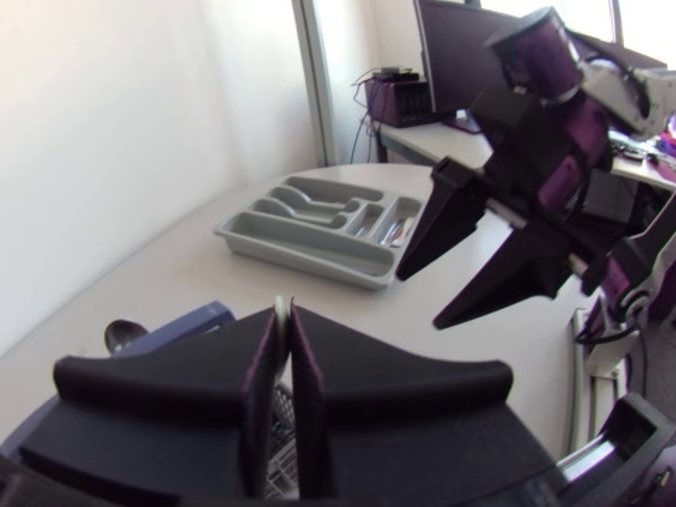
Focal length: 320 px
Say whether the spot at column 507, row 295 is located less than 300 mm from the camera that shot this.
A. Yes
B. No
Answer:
A
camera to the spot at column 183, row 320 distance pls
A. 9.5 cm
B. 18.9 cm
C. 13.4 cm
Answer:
B
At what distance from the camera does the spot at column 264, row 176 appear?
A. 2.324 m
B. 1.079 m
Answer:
B
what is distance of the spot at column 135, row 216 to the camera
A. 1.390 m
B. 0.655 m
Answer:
B
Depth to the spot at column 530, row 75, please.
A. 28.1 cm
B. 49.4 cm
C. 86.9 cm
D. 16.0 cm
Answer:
D
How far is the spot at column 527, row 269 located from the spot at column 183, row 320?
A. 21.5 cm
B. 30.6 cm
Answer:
A
